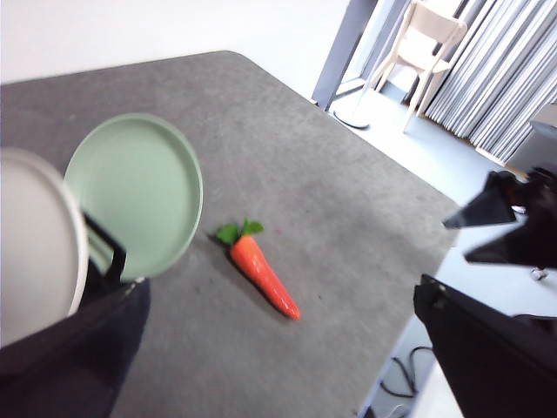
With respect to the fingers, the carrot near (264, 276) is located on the left.
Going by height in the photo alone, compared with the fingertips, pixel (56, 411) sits lower.
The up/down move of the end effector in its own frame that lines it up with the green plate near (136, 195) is 3.6 inches down.
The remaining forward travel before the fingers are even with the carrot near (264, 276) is 14.4 inches.
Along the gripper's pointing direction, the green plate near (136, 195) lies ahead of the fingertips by 14.9 inches.
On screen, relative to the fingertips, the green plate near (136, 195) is higher.
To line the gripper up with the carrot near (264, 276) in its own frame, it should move 1.1 inches left and 8.2 inches down.
